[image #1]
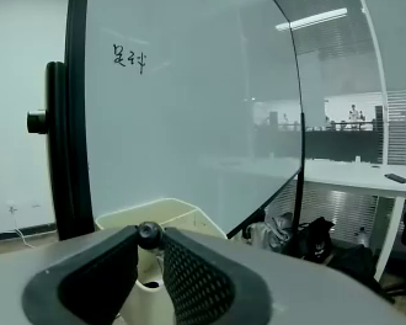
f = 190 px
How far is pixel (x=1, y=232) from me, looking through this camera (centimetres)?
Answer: 113.8 cm
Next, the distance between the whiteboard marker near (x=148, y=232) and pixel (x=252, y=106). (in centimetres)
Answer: 45.2 cm
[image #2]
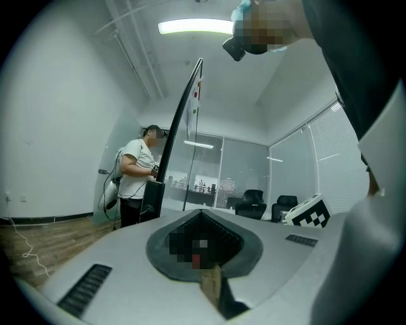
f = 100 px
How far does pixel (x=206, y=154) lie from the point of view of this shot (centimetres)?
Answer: 219.0 cm
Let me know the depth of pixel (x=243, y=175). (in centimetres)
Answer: 209.5 cm
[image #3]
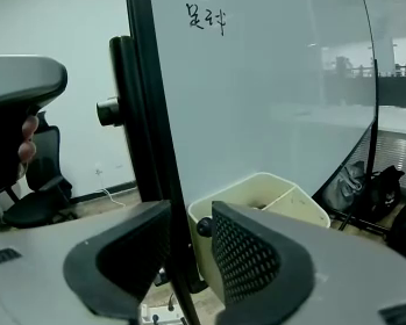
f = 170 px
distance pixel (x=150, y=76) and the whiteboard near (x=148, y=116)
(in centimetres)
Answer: 3.3 cm
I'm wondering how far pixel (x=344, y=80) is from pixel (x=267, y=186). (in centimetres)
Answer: 41.5 cm
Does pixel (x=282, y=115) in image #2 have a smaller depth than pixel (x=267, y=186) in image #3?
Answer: no
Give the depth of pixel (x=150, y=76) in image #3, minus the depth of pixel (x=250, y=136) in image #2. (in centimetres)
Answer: -220.3 cm
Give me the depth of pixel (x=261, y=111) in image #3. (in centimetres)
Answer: 20.5 cm
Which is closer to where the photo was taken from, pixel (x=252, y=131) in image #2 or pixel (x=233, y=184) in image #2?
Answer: pixel (x=233, y=184) in image #2
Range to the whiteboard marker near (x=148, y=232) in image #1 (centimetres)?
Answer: 10.8 cm
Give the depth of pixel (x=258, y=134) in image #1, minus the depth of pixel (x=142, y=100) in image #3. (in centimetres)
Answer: 40.5 cm
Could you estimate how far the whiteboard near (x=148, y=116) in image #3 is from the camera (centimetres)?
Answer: 13.0 cm
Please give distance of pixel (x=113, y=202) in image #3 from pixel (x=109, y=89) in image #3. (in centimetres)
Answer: 128.5 cm
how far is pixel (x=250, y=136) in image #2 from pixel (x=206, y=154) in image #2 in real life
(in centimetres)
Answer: 127.0 cm
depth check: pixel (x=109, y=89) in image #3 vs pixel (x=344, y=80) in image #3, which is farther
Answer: pixel (x=109, y=89) in image #3
